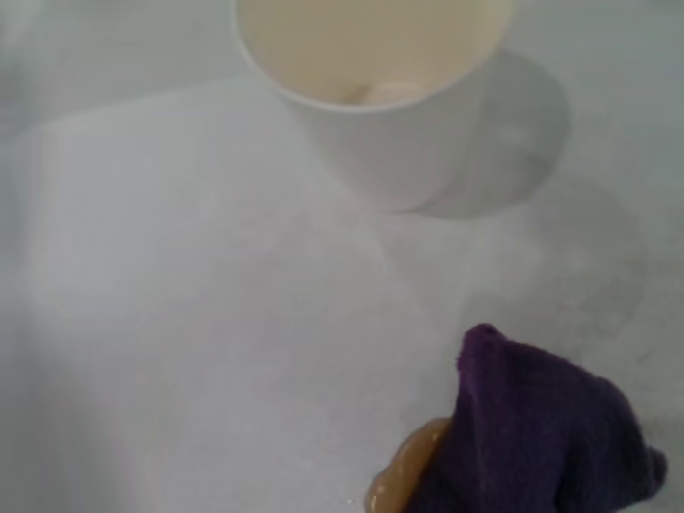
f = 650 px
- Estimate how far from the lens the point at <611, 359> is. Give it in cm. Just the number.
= 20.4
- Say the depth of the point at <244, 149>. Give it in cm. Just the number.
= 25.7
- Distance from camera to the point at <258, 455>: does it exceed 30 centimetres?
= nope
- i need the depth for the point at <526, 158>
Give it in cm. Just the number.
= 23.0
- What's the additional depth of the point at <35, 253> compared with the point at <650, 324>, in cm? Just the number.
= 5.1
